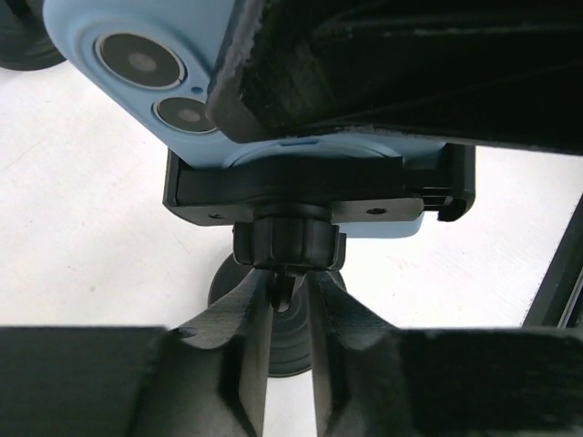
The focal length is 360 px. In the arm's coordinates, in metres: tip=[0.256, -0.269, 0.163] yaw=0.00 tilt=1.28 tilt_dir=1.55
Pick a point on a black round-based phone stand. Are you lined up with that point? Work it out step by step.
Black round-based phone stand: at (290, 352)
Spot straight below the gripper: (289, 265)
Offset right in the image ≈ 0.012 m
Offset up in the image ≈ -0.027 m
Image right, in the arm's axes = (cos(yaw), sin(yaw)) = (cos(0.00), sin(0.00)) = (1.000, 0.000)
Image up, in the arm's axes = (-sin(yaw), cos(yaw)) = (0.000, 1.000)
Move = offset right * image right + offset up * image up = 0.012 * (1.000, 0.000) + (-0.027) * (0.000, 1.000) = (0.012, -0.027) m
New position = tip + move = (0.256, -0.269) + (0.012, -0.027) = (0.268, -0.296) m
Length of the move = sqrt(0.012^2 + (-0.027)^2) = 0.030 m
Lined up (within 0.02 m)? 0.030 >= 0.02, so no
